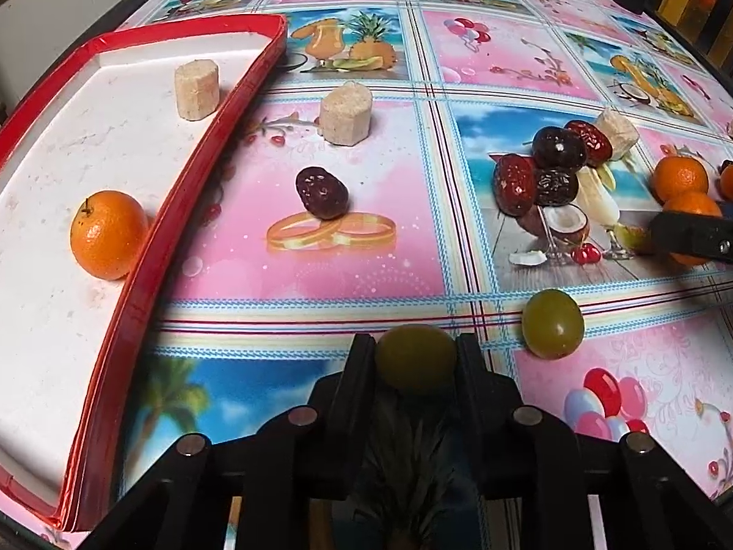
Suppose a bug flipped the camera feed horizontally. Would the single dark date then show up to the left or right of the tray orange near (109,234)?
left
When passing the single dark date over to the tray orange near (109,234), does the object travel rightward in the photo?
no
If the camera turned toward the red tray near (206,140) and badly overshot, from which edge of the view would the red tray near (206,140) leave, right or left?
right
